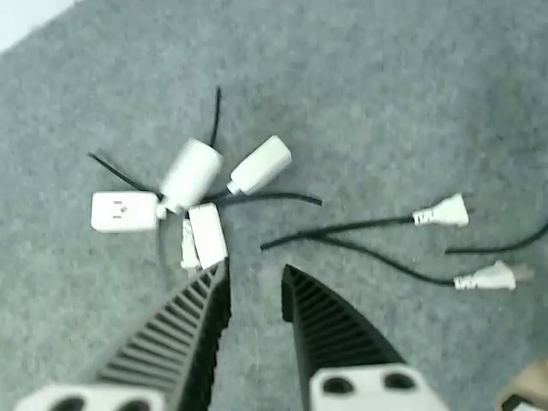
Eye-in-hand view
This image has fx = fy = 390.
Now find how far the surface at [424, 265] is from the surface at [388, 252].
2.9 centimeters

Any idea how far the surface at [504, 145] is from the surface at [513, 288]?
11.3 centimeters

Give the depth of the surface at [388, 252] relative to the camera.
30.5 centimeters

